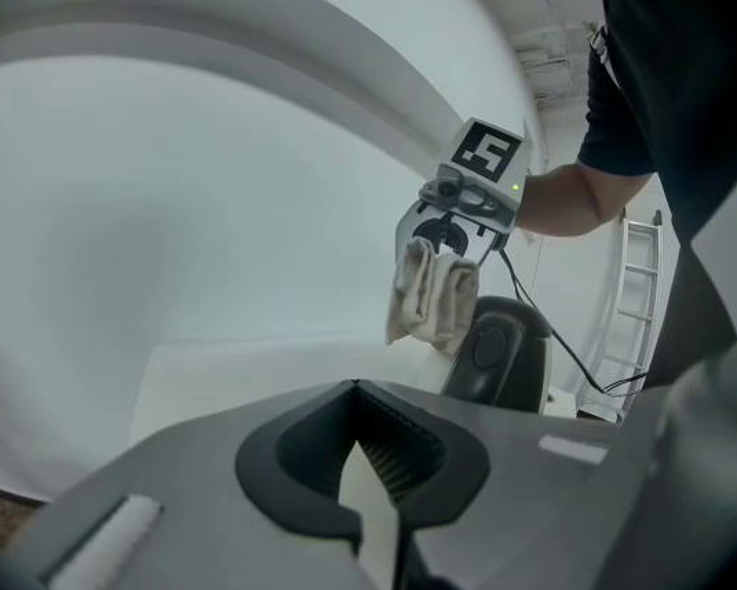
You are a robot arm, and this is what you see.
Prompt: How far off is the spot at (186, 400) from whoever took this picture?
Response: Close to 9 inches.

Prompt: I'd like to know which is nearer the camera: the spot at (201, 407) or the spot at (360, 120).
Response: It's the spot at (201, 407).

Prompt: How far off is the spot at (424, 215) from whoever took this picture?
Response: Around 8 inches.

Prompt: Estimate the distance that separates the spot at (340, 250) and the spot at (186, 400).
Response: I get 17 inches.

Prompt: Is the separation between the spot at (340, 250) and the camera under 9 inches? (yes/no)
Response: No.

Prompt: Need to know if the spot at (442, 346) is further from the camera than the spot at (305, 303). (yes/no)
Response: No.

